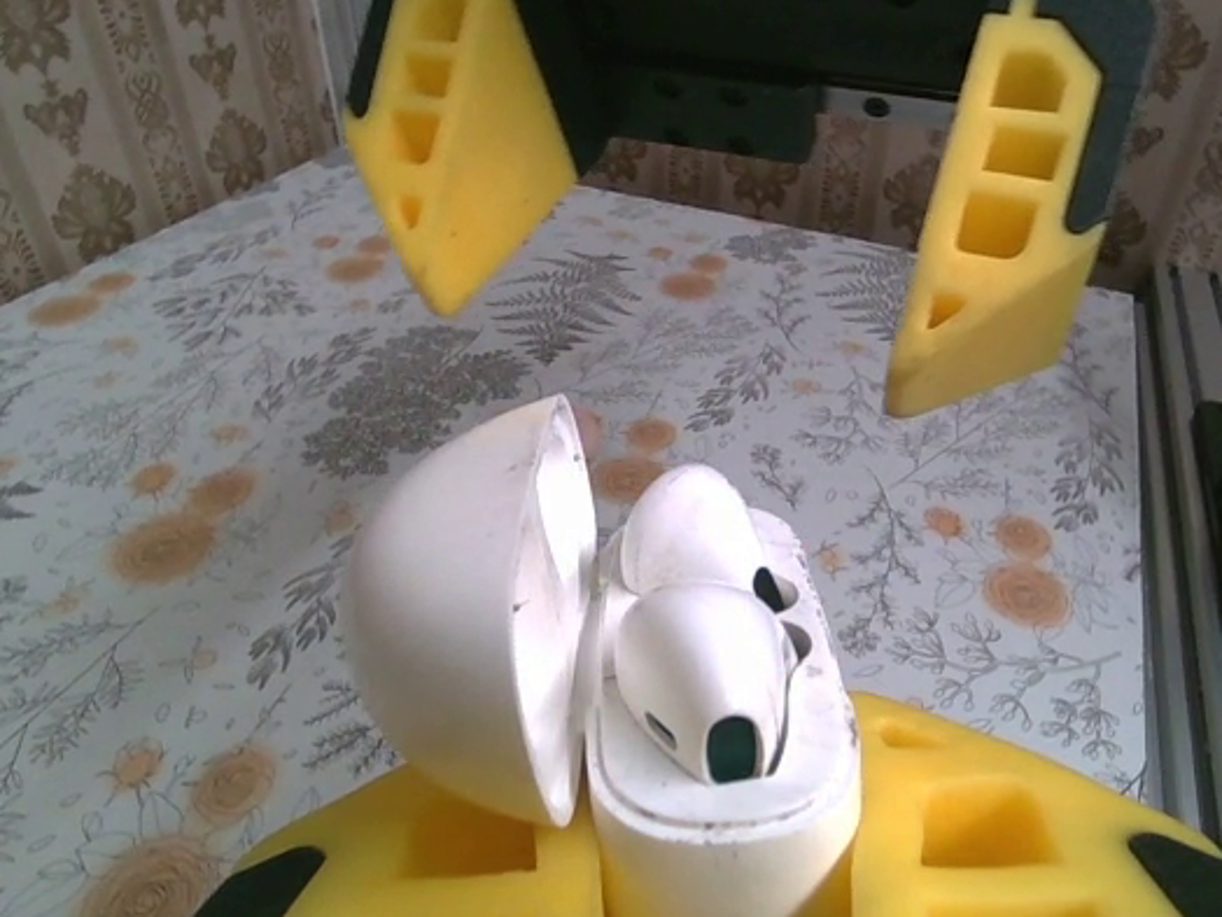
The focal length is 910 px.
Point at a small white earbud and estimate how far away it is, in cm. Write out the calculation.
Pixel: (703, 652)
Endpoints: (694, 776), (711, 584)
Span in the image = √((711 - 694)² + (776 - 584)²) = 193 px
Physical span ≈ 1.4 cm
Distance = focal length · physical span / span in the image = 910 · 1.4 / 193 = 6.6 cm
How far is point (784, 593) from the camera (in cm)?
8.6
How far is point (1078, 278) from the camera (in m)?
0.139
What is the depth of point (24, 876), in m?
0.296
